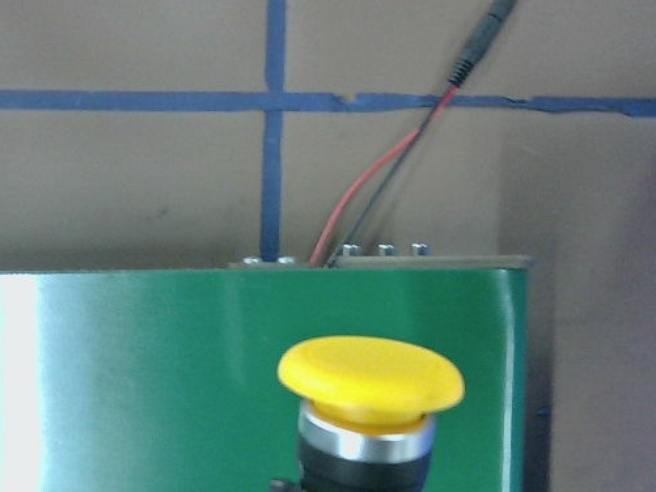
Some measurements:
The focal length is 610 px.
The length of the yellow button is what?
~4.5 centimeters.
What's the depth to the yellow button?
~13.8 centimeters.
